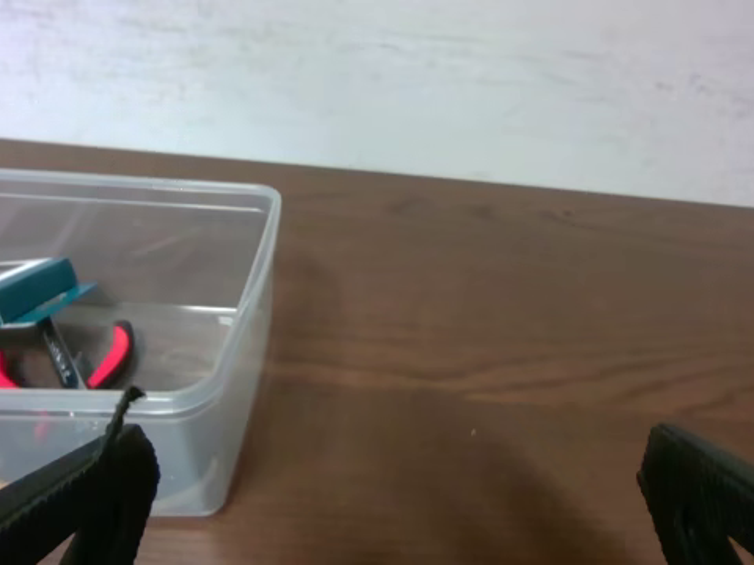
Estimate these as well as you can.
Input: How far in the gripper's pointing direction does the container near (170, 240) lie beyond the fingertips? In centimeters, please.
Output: 25.3
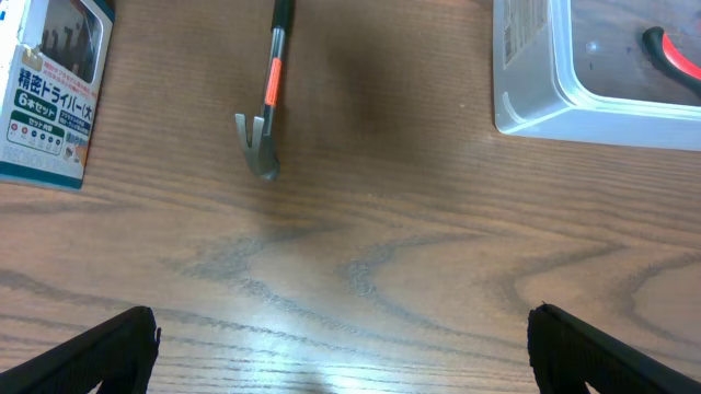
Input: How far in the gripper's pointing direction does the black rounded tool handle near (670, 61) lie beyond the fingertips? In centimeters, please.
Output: 23.5
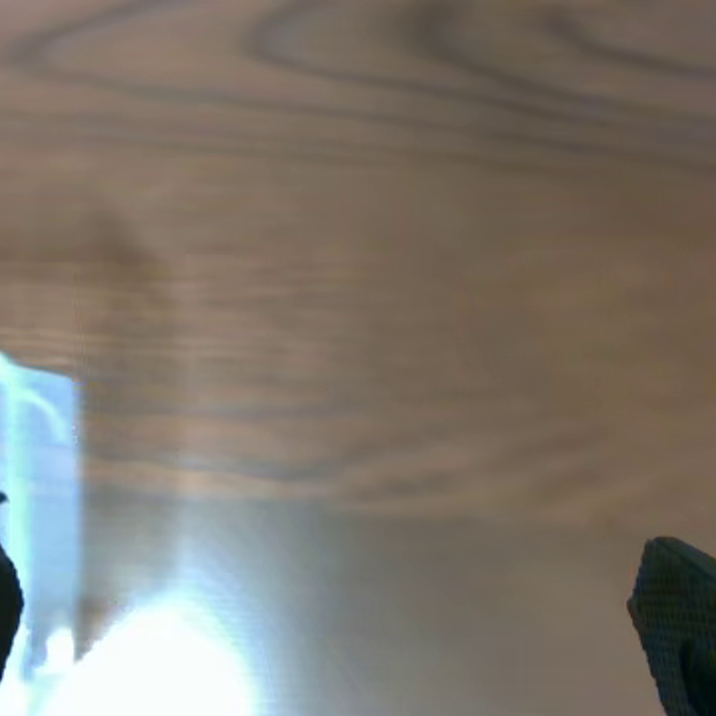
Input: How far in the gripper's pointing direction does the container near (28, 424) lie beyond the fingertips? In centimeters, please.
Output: 23.2
